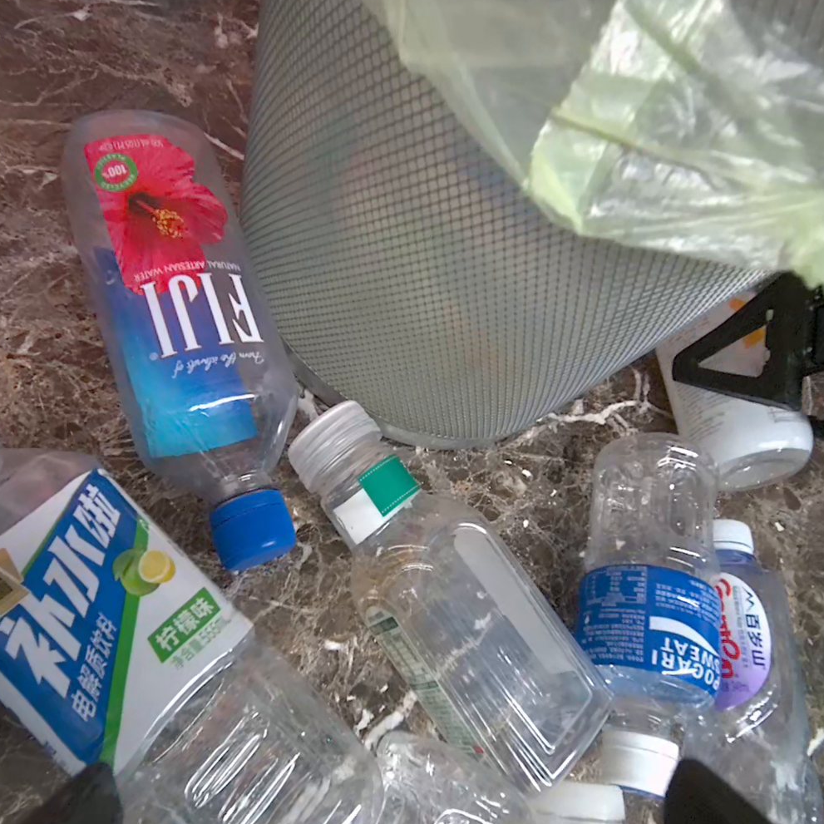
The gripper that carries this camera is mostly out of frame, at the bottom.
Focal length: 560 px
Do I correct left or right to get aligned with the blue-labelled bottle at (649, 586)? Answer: Right.
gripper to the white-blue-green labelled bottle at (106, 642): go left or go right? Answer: Left.
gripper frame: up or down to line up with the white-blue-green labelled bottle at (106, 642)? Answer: Down.
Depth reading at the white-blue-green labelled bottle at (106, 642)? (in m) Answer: 0.163 metres.
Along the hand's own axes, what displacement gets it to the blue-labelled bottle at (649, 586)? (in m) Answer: 0.123 metres right, then 0.071 metres down, then 0.144 metres forward.
